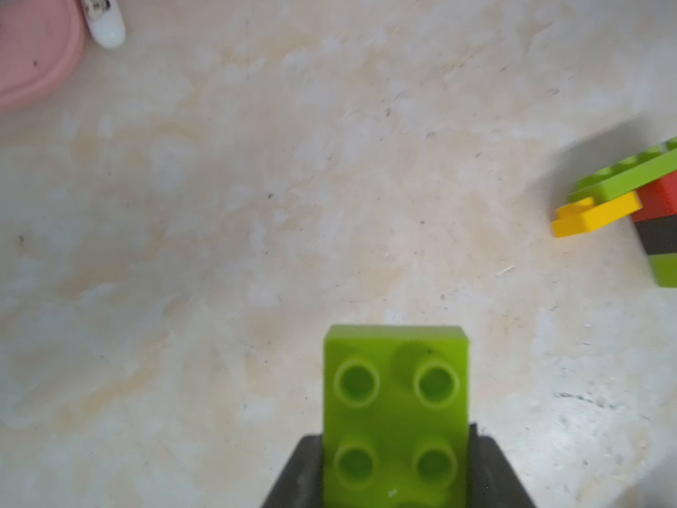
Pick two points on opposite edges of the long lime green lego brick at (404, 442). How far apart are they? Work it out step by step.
Real span: about 2.9 cm
Endpoints: (322, 441), (467, 443)
Apparent span = sqrt((467 - 322)^2 + (443 - 441)^2) = 145 px
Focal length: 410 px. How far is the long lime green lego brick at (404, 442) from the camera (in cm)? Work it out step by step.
Distance = focal length * real span / apparent span = 410 * 2.9 / 145 = 8.2 cm
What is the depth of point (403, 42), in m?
0.228
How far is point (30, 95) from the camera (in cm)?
18.6
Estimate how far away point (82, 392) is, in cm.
18.5
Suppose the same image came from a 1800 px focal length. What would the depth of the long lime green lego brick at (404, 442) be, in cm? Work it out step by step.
Distance = focal length * real span / apparent span = 1800 * 2.9 / 145 = 36.0 cm
